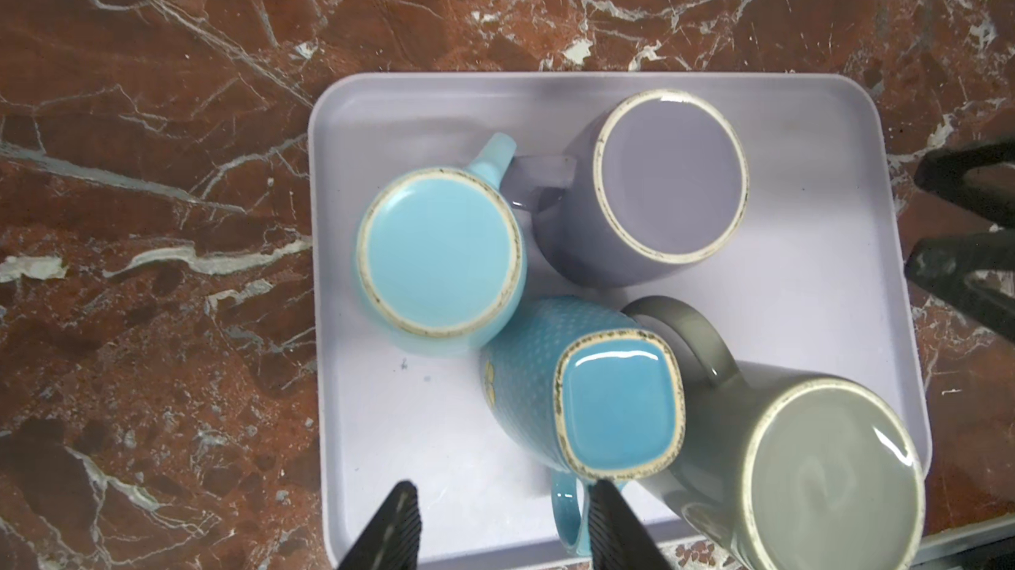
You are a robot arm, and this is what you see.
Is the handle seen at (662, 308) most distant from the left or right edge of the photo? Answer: Left
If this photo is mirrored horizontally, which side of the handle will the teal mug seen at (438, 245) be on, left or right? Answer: Right
